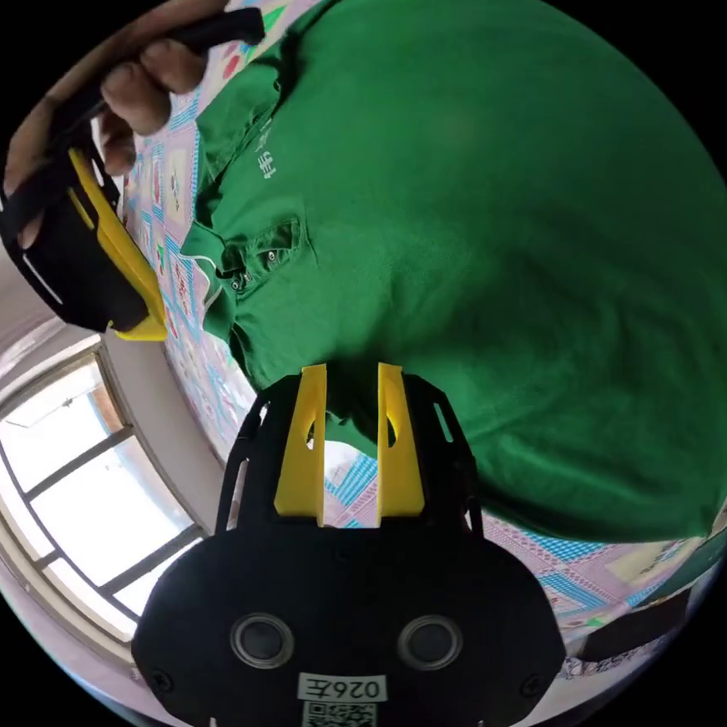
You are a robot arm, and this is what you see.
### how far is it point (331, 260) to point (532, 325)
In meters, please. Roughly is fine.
around 0.17 meters

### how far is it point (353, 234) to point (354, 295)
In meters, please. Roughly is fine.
around 0.05 meters

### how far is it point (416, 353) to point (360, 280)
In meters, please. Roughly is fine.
around 0.08 meters

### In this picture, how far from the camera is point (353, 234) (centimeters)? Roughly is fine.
around 18 centimeters

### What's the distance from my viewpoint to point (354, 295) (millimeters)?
around 200 millimeters

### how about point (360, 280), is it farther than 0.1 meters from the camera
yes

